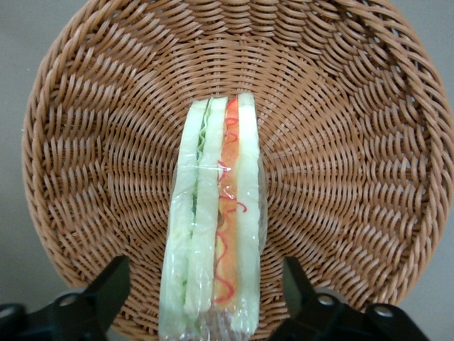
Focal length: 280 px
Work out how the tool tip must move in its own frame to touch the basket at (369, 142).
Right by 119 millimeters, up by 68 millimeters and forward by 57 millimeters.
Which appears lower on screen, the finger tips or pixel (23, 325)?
Pixel (23, 325).
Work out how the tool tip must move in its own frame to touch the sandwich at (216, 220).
Right by 5 millimeters, up by 29 millimeters and back by 9 millimeters.
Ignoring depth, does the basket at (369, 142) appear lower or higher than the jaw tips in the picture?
Higher.
